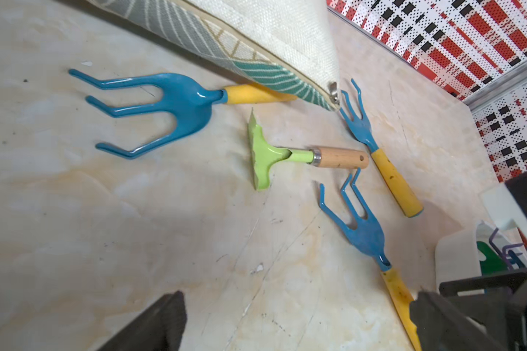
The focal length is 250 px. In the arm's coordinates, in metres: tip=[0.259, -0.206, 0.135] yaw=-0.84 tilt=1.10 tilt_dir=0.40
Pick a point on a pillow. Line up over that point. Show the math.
Pillow: pixel (234, 2)
Where the gripper would land: (208, 315)
Gap right in the picture ≈ -0.044 m, after correcting for the viewing angle (in raw pixels, the point is right of the landing spot)
Gap up in the picture ≈ 0.173 m
Picture right, in the arm's axes = (cos(yaw), sin(yaw)) = (cos(-0.84), sin(-0.84)) = (0.667, -0.745)
Picture up, in the arm's axes = (-sin(yaw), cos(yaw)) = (0.745, 0.667)
Move = gap right × picture right + gap up × picture up = -0.044 × (0.667, -0.745) + 0.173 × (0.745, 0.667) = (0.100, 0.148) m
Target = tip + move = (0.259, -0.206) + (0.100, 0.148) = (0.359, -0.058) m
Distance to move = √(0.100² + 0.148²) = 0.179 m
Lined up already (within 0.02 m)? 0.179 ≥ 0.02, so no
